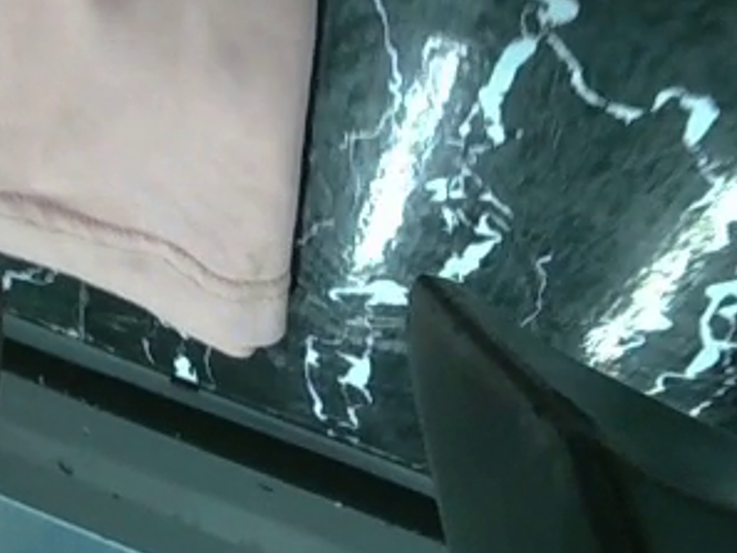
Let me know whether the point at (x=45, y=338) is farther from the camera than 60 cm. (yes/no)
No.

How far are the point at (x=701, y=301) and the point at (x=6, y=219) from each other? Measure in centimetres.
Estimated: 16.1 cm.

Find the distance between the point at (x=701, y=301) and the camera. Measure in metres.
Close to 0.208 m.

